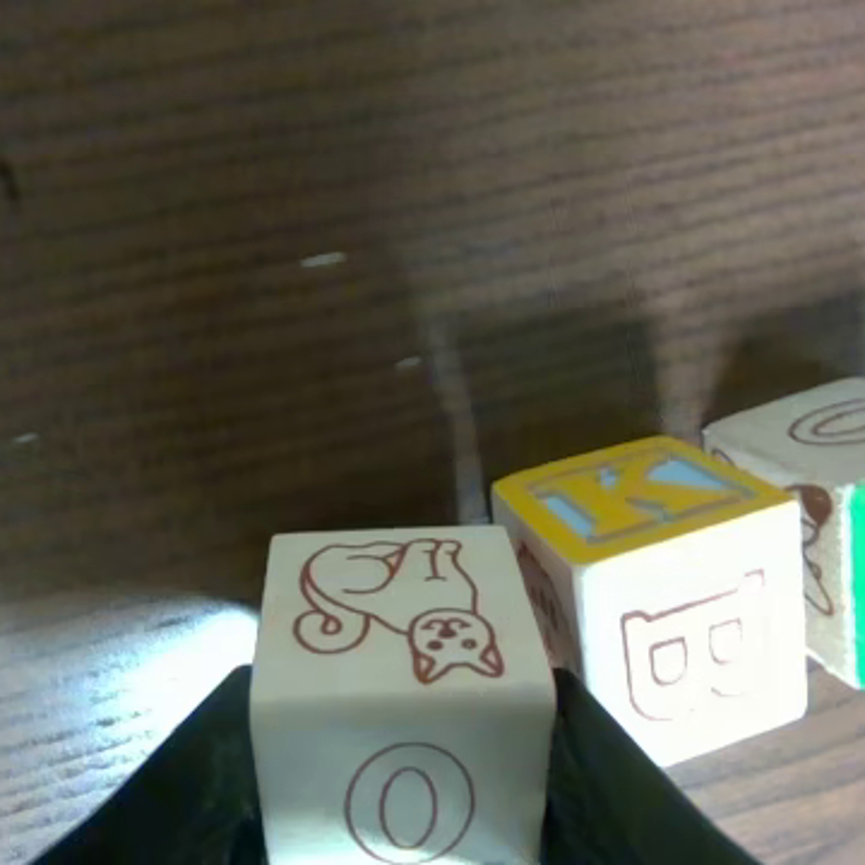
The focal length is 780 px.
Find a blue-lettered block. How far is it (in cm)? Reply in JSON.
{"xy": [661, 601], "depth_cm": 8.9}
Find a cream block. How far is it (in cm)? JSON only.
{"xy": [404, 695], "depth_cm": 7.5}
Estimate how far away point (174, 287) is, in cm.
9.8
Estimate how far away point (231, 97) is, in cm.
9.4
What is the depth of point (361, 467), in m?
0.110
